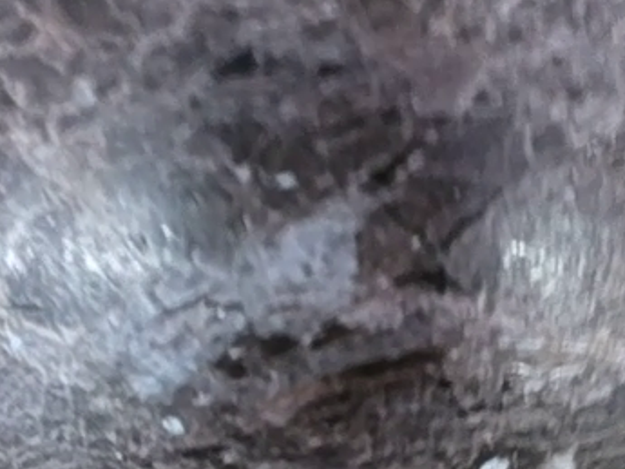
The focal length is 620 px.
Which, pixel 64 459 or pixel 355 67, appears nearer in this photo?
pixel 355 67

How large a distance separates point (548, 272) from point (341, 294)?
26mm

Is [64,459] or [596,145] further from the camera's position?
[64,459]

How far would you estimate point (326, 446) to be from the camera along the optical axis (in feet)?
0.28

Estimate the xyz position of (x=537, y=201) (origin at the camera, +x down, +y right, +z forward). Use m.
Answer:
(-0.004, 0.026, 0.070)

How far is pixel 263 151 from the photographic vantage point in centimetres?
6.9

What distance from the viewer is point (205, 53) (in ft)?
0.21

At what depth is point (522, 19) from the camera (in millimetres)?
62

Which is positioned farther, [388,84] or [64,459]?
[64,459]

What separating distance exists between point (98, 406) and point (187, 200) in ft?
0.12

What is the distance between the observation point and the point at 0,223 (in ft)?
0.24

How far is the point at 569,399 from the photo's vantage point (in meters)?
0.08

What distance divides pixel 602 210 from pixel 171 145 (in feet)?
0.17

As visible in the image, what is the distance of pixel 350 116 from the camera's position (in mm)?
67

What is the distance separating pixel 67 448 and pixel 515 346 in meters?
0.07

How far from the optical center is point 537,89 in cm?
6.5

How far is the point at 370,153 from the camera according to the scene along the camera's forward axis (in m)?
0.07

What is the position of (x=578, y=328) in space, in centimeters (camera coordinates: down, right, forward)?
(1.2, 3.5, 7.6)

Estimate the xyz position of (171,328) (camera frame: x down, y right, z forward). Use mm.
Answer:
(12, -18, 78)

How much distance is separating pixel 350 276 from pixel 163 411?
3.3cm
